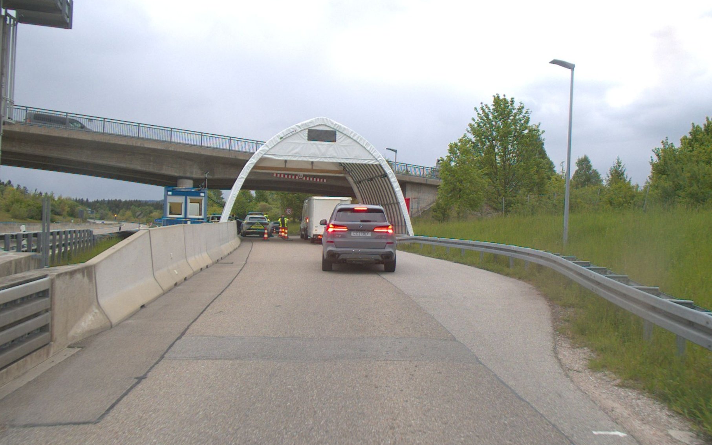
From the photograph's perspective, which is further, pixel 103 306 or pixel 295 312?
pixel 295 312

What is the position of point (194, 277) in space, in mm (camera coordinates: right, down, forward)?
(-3817, 1235, 15089)

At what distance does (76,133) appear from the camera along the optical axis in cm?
4698

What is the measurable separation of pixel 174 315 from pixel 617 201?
24.4 metres

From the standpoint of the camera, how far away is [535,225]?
2508 cm

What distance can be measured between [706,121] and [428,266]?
22125 mm

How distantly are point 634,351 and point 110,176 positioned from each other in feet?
188

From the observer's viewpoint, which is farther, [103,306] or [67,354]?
[103,306]

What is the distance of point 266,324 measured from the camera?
8.86m

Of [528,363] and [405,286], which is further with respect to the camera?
[405,286]

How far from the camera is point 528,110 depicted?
51308mm

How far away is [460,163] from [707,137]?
1836cm

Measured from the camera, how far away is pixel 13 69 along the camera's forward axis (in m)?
11.4

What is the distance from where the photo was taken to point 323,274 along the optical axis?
16.1 meters

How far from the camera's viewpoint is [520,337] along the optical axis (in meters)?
8.16

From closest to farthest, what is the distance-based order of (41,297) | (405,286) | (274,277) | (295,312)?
(41,297), (295,312), (405,286), (274,277)

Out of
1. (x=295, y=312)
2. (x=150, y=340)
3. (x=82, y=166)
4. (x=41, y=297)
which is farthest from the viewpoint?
(x=82, y=166)

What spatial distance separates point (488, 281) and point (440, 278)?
4.06 feet

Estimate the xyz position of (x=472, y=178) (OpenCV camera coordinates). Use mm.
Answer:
(8348, -3020, 45352)

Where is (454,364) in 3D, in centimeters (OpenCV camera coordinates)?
(105, 144, 676)

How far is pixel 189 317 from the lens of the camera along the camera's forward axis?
9313mm

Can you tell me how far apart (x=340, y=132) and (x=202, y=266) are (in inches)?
793

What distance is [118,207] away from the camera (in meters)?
64.1
